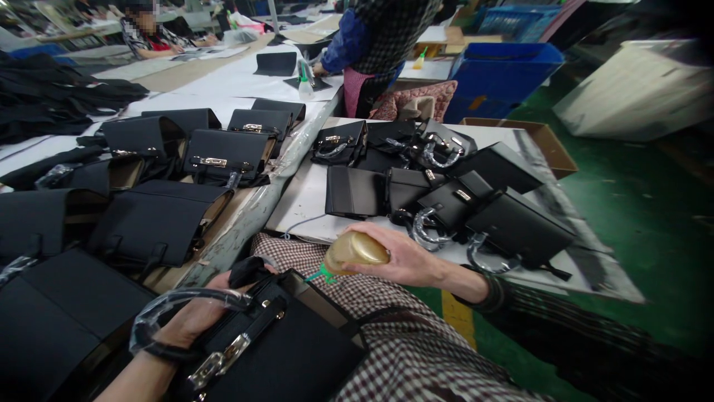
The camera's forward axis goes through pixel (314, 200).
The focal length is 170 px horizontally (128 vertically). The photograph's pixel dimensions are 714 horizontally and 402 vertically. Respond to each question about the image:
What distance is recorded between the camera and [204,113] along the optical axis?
515mm

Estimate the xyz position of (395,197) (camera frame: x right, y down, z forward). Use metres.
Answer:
(0.231, -0.010, 0.496)

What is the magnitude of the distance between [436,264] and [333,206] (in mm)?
278

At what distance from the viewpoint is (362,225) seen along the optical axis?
22.9 centimetres

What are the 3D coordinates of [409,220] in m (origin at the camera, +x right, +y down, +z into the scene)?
(0.254, 0.071, 0.464)

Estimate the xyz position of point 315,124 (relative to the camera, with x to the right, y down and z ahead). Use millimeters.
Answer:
(3, -385, 668)

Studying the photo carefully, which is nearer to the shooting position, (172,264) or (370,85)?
(172,264)

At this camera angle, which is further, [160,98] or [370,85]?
[160,98]

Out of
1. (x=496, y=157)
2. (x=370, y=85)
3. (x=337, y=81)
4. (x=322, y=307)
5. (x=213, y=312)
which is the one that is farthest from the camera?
(x=337, y=81)

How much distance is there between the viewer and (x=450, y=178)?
0.532 m

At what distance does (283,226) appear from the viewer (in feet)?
1.677

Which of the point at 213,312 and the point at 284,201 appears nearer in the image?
the point at 213,312

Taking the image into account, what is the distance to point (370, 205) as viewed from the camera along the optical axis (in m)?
0.498

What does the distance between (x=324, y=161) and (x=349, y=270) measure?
52.6 cm

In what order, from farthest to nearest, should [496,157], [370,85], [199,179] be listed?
[370,85], [496,157], [199,179]

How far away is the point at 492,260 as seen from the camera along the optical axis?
42.0 centimetres

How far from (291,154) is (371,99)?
0.650 metres

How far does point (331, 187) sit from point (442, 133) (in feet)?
1.396

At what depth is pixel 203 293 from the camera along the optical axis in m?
0.204

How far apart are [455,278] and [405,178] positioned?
38.8 cm

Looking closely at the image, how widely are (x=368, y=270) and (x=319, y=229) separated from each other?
0.303 m

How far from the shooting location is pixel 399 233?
219 millimetres

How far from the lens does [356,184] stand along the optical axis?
50.1 cm
